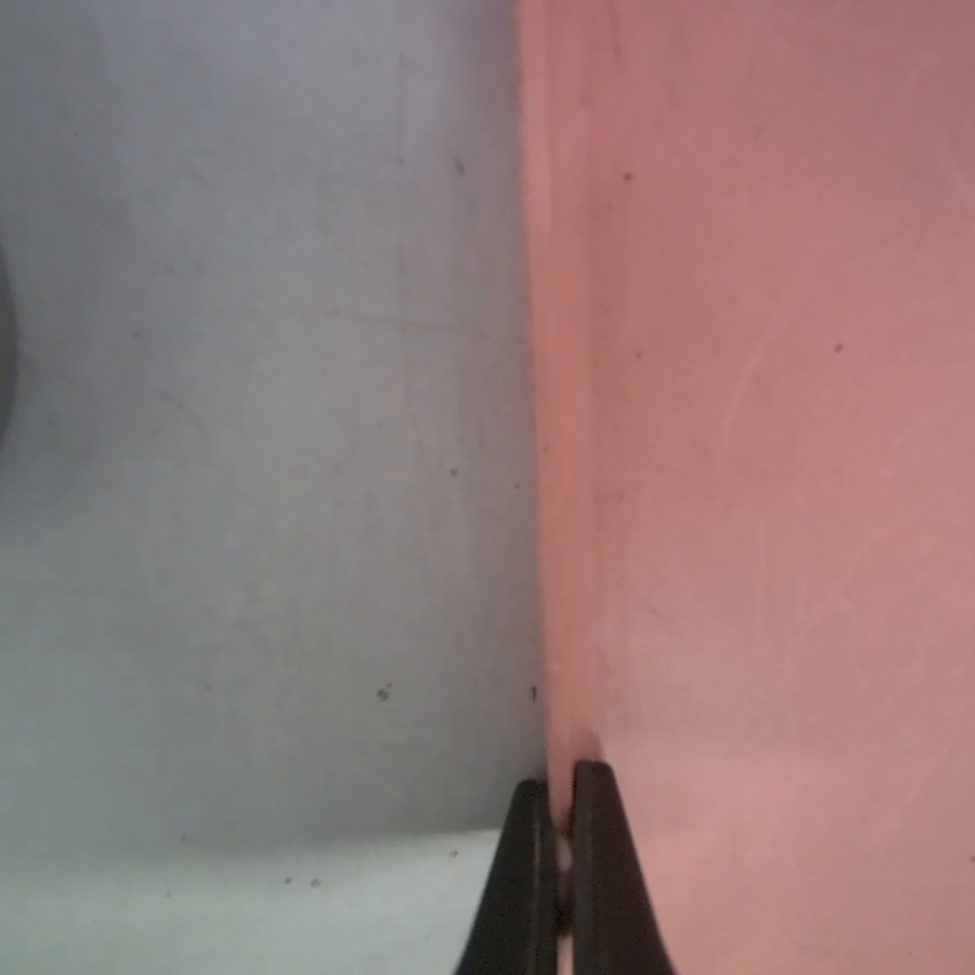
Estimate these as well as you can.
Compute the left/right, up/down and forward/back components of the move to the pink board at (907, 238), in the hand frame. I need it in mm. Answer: right: 53 mm, up: 83 mm, forward: 19 mm
